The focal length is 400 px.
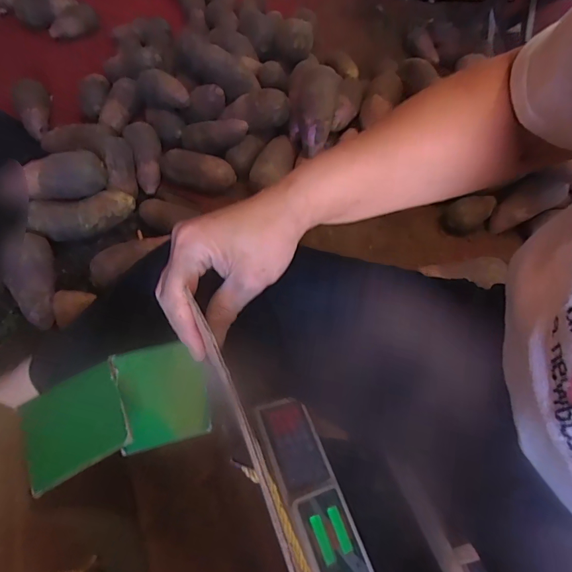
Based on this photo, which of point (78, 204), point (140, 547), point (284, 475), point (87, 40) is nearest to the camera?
point (140, 547)

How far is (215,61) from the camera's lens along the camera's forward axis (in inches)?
30.61

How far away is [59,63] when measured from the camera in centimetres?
99.9

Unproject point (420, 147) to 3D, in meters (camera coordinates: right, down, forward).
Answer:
(0.094, -0.097, 0.281)

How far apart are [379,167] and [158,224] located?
1.861 feet

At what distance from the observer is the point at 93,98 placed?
87.7 centimetres

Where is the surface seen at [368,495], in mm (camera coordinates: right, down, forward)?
(128, 325, 624)

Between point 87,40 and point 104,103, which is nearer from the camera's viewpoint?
point 104,103

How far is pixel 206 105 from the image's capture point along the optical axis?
0.809m

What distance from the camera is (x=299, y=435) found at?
22.49 inches

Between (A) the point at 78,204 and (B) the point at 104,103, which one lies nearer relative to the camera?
(A) the point at 78,204

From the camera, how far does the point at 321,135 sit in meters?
0.779

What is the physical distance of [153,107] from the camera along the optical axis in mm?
878

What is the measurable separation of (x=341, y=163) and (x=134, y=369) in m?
0.209

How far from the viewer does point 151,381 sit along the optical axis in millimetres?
291

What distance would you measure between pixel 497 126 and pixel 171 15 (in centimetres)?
130.0

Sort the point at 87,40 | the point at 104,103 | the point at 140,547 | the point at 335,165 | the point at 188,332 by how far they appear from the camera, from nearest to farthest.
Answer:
the point at 188,332 < the point at 335,165 < the point at 140,547 < the point at 104,103 < the point at 87,40

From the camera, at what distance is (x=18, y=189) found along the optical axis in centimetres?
70.0

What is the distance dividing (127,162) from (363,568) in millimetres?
781

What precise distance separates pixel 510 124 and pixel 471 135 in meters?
0.027

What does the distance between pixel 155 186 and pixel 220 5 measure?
0.604 meters

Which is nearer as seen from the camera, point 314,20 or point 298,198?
point 298,198

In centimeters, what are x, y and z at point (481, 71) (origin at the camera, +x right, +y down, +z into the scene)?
(14.0, -15.4, 28.9)
